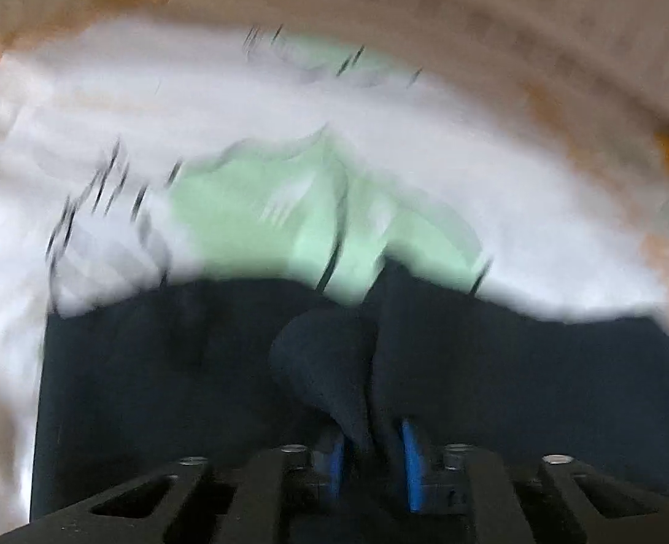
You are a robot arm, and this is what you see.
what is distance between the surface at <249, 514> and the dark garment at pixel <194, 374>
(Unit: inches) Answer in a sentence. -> My estimate is 3.9 in.
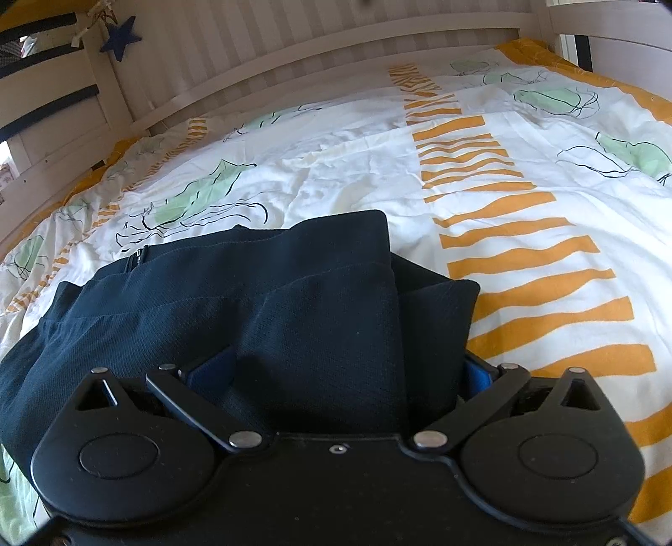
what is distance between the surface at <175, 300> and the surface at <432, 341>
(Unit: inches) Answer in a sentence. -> My estimate is 5.2 in.
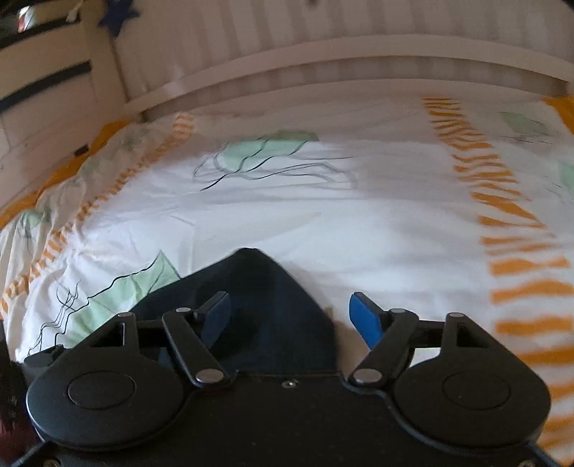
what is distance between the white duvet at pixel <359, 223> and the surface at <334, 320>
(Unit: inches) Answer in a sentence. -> My estimate is 4.4 in.
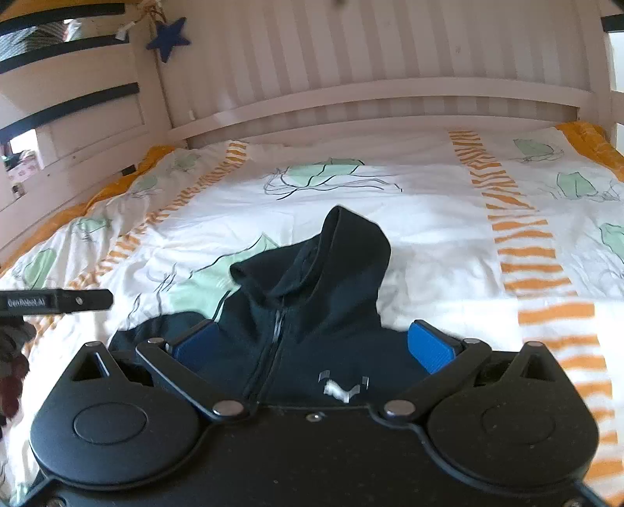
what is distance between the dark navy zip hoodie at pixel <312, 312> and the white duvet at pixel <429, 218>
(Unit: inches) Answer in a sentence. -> My estimate is 10.4 in.
